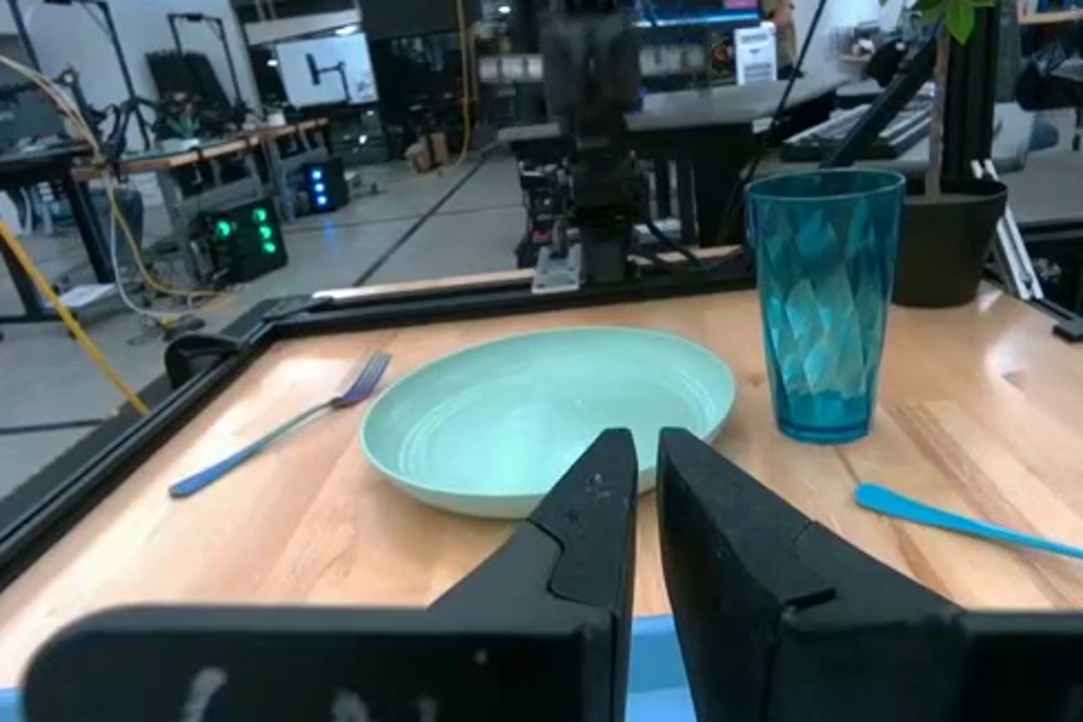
Where should a highlight box go to cover the cup, left or right?
Answer:
right
With the gripper at the image centre, which of its sides is more likely to bump the cup, right or left?
Answer:
right
